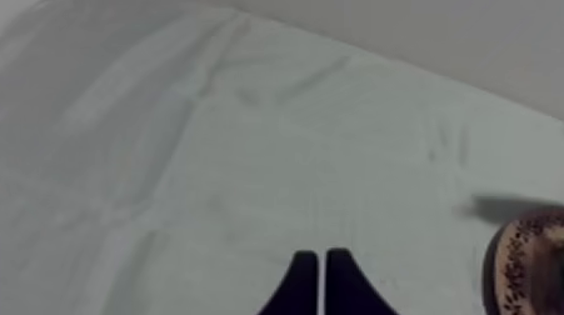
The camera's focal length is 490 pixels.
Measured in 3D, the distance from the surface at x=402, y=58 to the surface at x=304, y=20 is 0.15 meters.
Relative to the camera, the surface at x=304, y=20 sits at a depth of 0.66 meters.
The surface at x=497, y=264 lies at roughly 0.39 meters from the camera.
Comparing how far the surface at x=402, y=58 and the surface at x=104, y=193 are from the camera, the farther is the surface at x=402, y=58.
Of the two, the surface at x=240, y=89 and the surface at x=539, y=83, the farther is the surface at x=539, y=83.
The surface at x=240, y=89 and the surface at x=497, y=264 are 0.31 meters apart.
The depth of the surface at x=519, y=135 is 0.61 meters.
